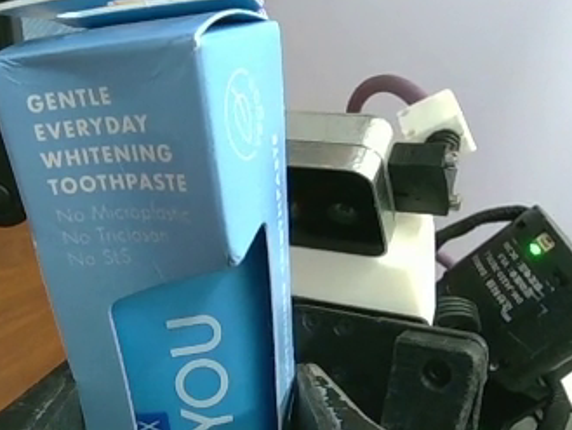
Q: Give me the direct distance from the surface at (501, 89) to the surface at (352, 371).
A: approx. 64.7cm
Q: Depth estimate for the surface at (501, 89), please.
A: approx. 78.2cm
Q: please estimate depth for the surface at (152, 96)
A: approx. 9.1cm
